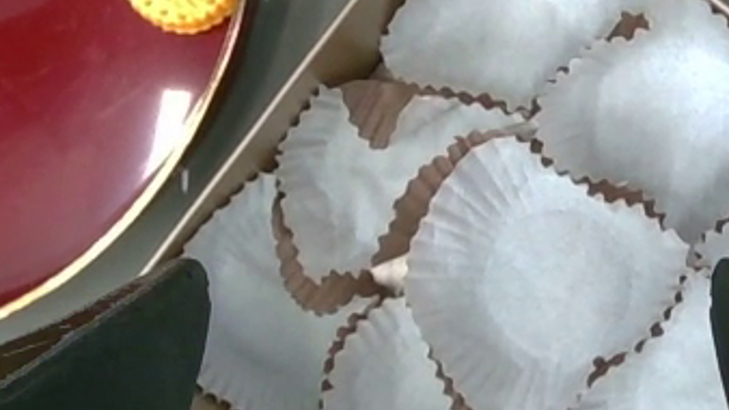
Going 10 cm along the direction the fingers point: short of the dark-red plate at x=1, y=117 still? yes
How far are the gripper fingertips from the tan box at x=346, y=52? Round it. Reply in plain English. 13 cm in a straight line.
Is the dark-red plate positioned to the left or right of the gripper in this frame? Reply in plain English. Left!
